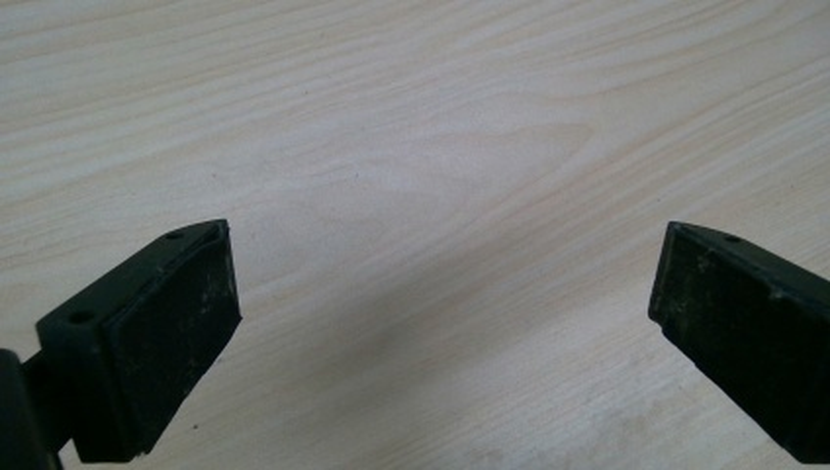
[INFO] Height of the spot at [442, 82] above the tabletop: 0.0 centimetres
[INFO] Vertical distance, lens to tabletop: 15.3 centimetres
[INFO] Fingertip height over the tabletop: 4.6 centimetres
